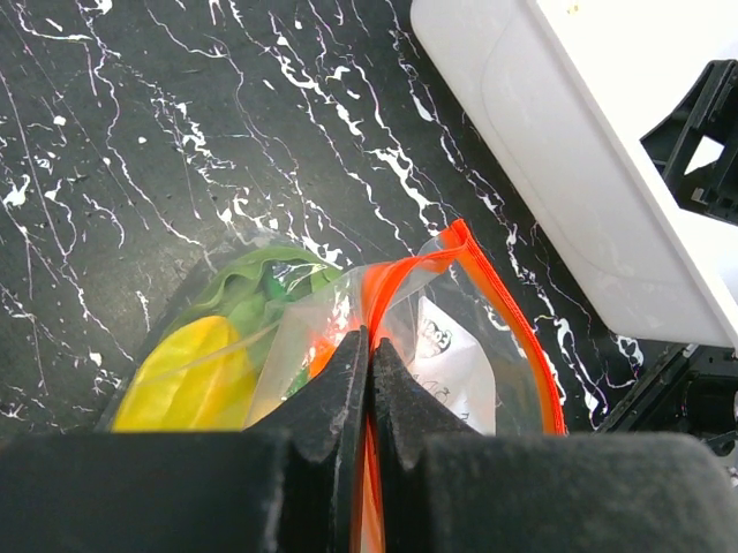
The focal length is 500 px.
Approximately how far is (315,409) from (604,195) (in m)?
0.342

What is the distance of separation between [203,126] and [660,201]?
0.315 m

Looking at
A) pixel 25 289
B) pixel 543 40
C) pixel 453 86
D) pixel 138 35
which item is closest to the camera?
pixel 25 289

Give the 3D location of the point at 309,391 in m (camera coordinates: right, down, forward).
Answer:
(-0.011, 0.022, 0.097)

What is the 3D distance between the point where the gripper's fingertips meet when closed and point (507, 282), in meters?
0.321

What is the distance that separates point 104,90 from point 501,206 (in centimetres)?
32.5

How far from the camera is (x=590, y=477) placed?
0.032 meters

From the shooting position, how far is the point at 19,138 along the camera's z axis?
1.011 ft

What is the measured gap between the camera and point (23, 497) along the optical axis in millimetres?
32

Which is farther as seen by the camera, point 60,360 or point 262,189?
point 262,189

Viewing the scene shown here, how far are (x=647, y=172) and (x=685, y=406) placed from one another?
0.306m

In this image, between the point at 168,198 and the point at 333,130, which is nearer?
the point at 168,198

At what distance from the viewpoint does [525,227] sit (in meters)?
0.460

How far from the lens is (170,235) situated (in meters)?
0.337

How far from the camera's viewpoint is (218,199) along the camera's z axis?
35.3cm

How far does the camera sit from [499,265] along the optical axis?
443 millimetres

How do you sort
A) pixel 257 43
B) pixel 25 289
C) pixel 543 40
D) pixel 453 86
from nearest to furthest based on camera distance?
pixel 25 289, pixel 543 40, pixel 257 43, pixel 453 86

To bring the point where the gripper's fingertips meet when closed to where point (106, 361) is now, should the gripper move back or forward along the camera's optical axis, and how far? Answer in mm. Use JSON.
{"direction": "forward", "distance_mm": 163}

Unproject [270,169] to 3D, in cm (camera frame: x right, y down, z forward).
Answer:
(-7.3, -7.9, 37.0)

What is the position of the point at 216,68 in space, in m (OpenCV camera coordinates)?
(-0.111, -0.151, 0.363)

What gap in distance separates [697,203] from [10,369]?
0.486 meters

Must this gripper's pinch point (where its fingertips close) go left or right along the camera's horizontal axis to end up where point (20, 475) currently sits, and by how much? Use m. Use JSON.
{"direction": "left", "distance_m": 0.024}

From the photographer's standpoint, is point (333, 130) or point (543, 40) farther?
point (333, 130)

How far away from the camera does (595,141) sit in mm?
338

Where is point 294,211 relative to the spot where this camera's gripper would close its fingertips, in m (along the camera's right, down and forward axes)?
(-0.055, -0.069, 0.224)

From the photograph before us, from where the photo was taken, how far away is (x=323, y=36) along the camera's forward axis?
15.78 inches

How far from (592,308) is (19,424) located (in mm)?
468
